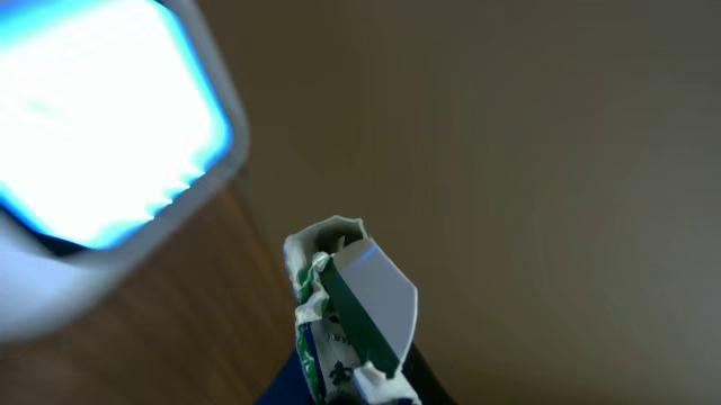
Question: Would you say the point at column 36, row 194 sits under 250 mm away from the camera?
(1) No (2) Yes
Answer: 2

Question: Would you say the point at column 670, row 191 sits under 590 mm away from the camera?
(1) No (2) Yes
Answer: 2

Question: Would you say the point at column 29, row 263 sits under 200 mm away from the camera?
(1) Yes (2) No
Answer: 1

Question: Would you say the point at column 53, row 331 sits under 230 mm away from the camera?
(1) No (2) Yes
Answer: 2

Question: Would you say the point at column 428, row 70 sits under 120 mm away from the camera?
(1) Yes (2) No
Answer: 2

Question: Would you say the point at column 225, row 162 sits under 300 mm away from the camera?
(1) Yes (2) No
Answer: 1

